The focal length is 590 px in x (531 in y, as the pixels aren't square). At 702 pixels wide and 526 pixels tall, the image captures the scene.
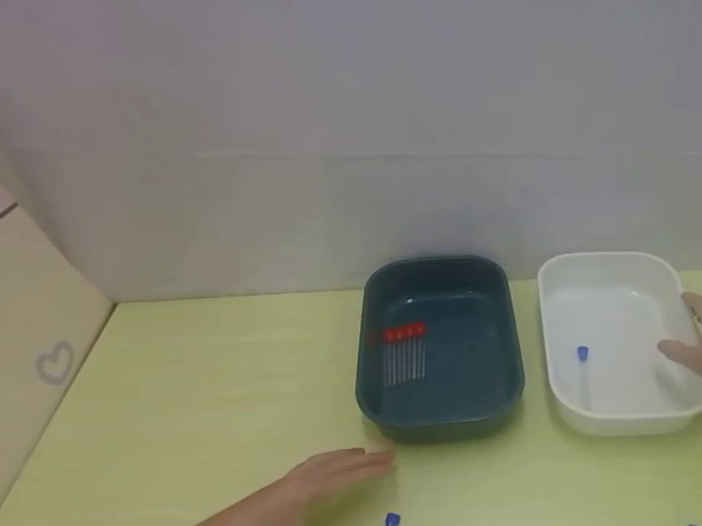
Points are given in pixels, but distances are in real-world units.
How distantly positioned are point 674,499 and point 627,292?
0.248 metres

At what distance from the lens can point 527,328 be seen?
60.3 cm

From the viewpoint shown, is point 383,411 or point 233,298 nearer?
point 383,411

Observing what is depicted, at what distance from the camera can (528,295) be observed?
24.59 inches

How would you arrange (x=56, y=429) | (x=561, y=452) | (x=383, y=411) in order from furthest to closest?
(x=56, y=429) > (x=383, y=411) > (x=561, y=452)

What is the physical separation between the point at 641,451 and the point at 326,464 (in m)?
0.296

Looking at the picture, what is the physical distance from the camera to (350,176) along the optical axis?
65.3 centimetres

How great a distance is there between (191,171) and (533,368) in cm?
42.8

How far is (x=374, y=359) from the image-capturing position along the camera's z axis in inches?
26.20

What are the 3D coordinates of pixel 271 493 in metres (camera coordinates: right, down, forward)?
(-0.058, 0.196, 0.487)

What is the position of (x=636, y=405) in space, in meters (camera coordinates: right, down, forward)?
(0.285, 0.162, 0.555)

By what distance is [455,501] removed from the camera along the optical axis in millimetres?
536

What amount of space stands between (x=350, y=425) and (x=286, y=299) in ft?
0.717

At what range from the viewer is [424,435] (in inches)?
23.38

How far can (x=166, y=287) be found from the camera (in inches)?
31.33

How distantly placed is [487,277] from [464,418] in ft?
0.599

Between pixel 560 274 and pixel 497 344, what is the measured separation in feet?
0.382

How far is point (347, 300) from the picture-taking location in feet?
2.464

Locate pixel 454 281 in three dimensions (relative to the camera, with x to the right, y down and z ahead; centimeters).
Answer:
(12.0, 2.5, 69.0)

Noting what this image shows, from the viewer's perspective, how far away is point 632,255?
633 mm

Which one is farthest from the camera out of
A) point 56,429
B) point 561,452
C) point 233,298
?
point 233,298

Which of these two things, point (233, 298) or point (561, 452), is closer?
point (561, 452)
